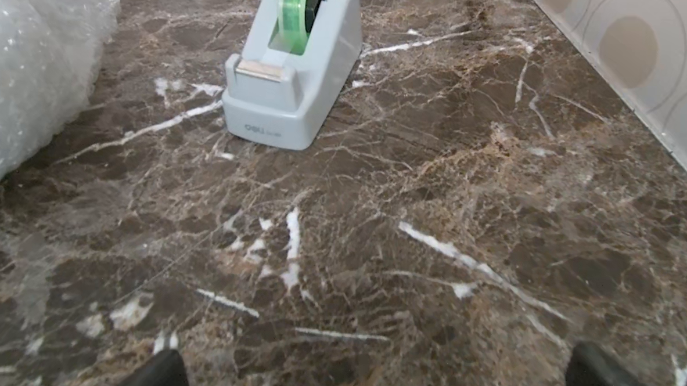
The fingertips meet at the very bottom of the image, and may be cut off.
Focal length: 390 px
What vertical offset, in the gripper frame, lies between the tape dispenser seen at (291, 51) and the gripper's approach axis? Give it in centimeters. Answer in JSON. Count up as positive.
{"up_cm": 3.2}
